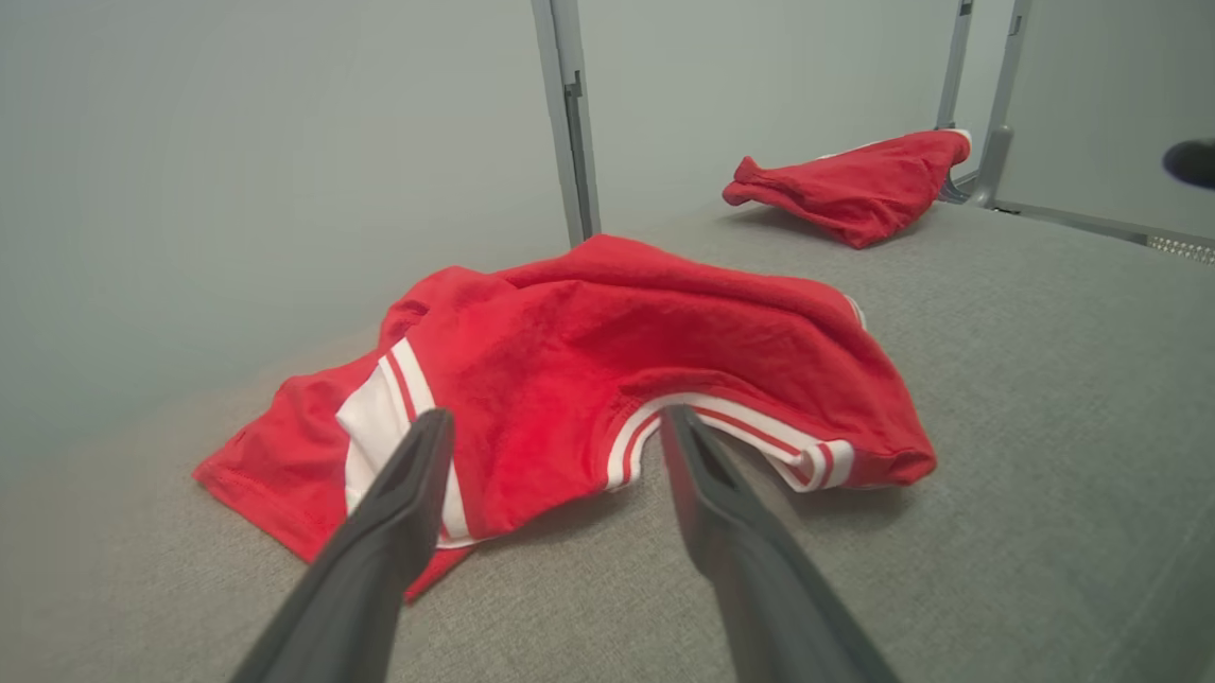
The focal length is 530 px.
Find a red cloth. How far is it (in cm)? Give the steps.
Pixel: (557, 345)
Edge pixels: (205, 484), (866, 332)
Apparent span = sqrt((866 - 205)^2 + (484 - 332)^2) = 678 px
Physical span: about 32.5 cm
Distance from the camera = focal length * physical span / apparent span = 530 * 32.5 / 678 = 25.4 cm
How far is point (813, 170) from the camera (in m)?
0.437
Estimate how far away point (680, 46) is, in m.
0.796
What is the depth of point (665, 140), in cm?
85.9
